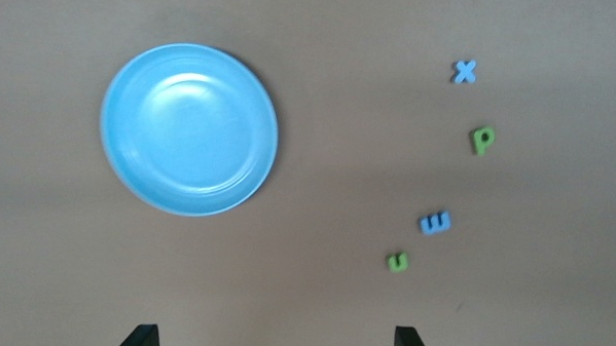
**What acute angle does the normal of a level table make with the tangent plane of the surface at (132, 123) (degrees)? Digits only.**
76

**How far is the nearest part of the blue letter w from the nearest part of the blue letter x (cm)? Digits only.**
16

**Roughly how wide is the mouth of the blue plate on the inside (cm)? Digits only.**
19

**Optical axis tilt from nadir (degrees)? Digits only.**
16

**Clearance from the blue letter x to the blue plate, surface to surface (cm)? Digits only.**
21

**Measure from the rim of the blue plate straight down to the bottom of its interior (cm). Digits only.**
2

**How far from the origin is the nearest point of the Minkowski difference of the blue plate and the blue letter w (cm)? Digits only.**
21

